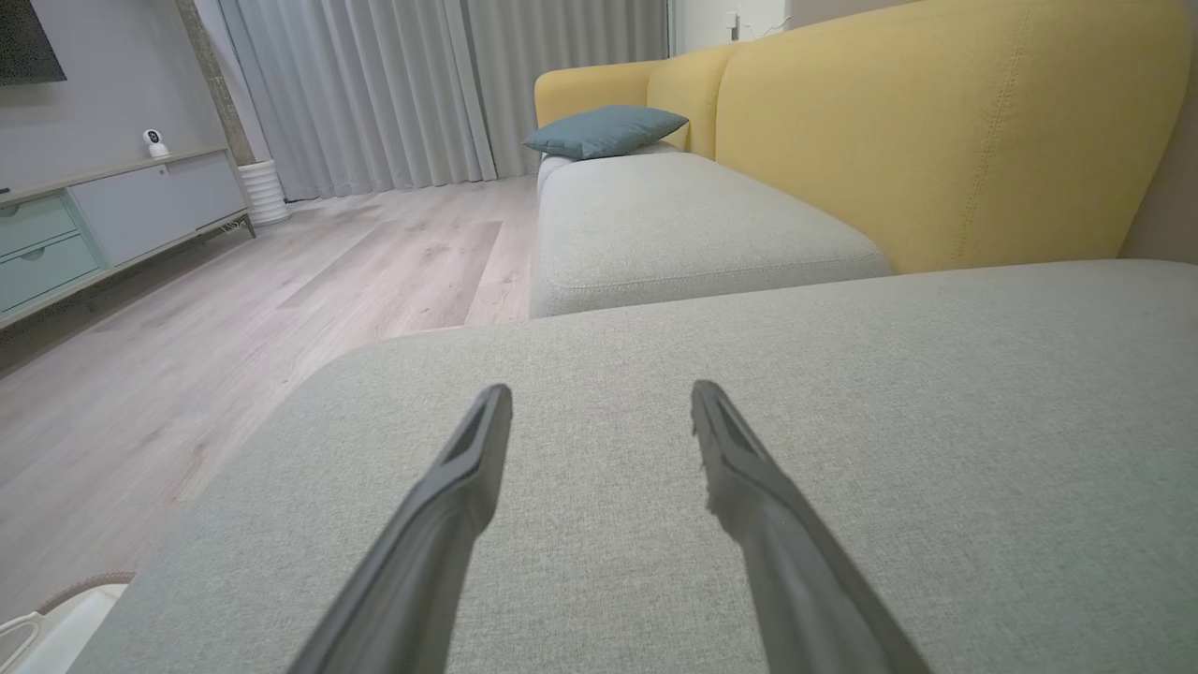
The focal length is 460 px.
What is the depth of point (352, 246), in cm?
224.8
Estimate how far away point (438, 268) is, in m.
1.834
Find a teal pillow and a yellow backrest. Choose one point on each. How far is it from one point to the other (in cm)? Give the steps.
Teal pillow: pixel (605, 132), depth ≈ 163.7 cm
Yellow backrest: pixel (958, 120), depth ≈ 59.0 cm
Difference across the image ≈ 67.3 cm
Depth difference = 163.7 - 59.0 = 104.7 cm
Distance = sqrt(difference across the image^2 + depth difference^2) = sqrt(67.3^2 + 104.7^2) = 124.5 cm
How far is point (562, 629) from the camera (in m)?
0.210
